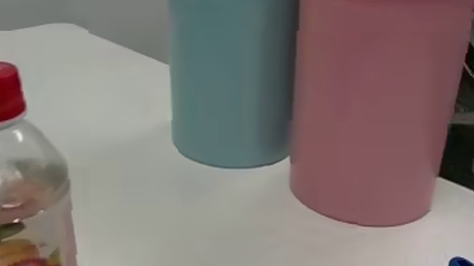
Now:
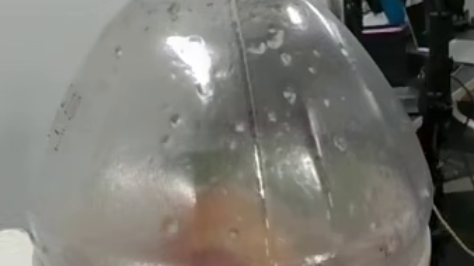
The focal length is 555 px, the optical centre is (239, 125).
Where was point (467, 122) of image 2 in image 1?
out of view
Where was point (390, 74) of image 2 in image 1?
out of view
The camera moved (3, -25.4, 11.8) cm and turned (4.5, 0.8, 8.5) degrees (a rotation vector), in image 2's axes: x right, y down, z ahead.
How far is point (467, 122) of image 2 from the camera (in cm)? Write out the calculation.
Match in image 1: out of view, so can't triangulate
Depth by eye ≈ 217.2 cm
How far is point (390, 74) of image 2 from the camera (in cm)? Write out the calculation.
Match in image 1: out of view, so can't triangulate
Depth by eye ≈ 192.7 cm
